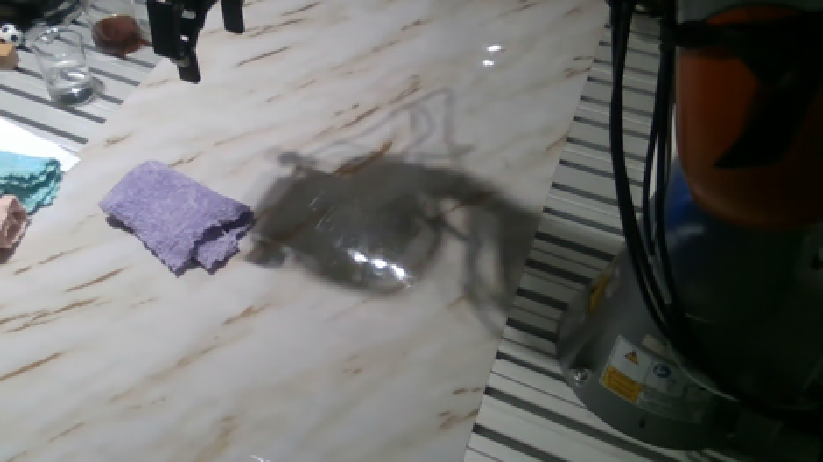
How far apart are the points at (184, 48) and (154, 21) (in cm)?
4.2
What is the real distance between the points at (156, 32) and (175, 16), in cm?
2.7
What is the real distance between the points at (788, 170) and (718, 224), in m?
0.059
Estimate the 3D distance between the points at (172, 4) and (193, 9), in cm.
4.3
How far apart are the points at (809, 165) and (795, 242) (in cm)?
5.8
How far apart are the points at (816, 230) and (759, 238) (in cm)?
3.2
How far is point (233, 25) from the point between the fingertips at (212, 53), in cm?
4.3
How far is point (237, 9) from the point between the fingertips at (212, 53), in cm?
5.2
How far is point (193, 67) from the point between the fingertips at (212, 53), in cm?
5.3
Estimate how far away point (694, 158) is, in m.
0.519
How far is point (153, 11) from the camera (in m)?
0.734
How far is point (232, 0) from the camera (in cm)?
83.6
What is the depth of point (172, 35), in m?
0.742
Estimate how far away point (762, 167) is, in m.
0.491
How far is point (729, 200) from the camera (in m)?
0.513
